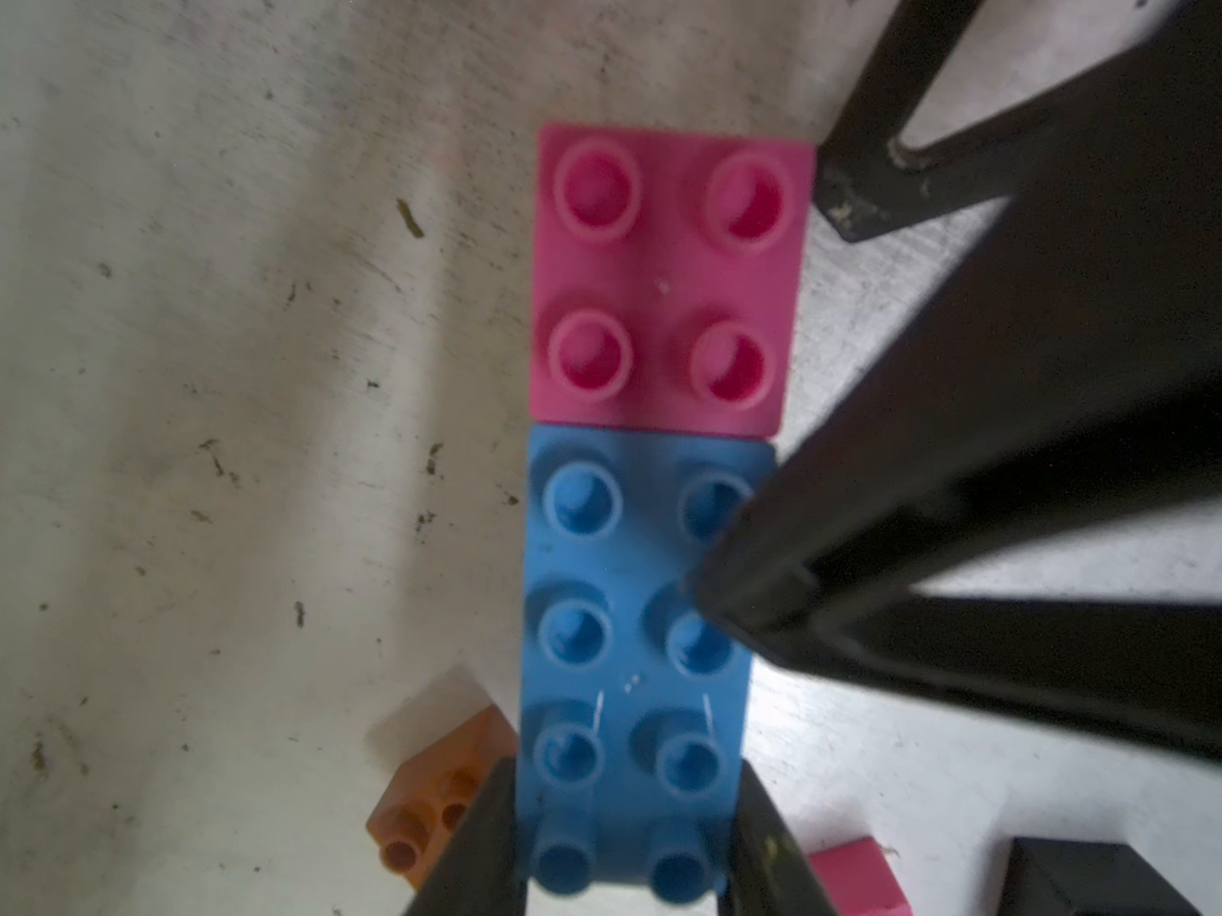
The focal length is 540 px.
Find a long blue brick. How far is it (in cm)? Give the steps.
Pixel: (633, 675)
Endpoints: (523, 656), (748, 674)
Apparent size = √((748 - 523)² + (674 - 656)²) = 226 px
Actual size ≈ 3.2 cm
Distance from the camera = focal length · actual size / apparent size = 540 · 3.2 / 226 = 7.6 cm
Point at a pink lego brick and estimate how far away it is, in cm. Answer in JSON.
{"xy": [664, 350], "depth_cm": 6.7}
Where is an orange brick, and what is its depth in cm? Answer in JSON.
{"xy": [434, 786], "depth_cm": 12.0}
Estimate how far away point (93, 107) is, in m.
0.11
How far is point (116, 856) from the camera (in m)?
0.15
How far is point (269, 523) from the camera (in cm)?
12.9
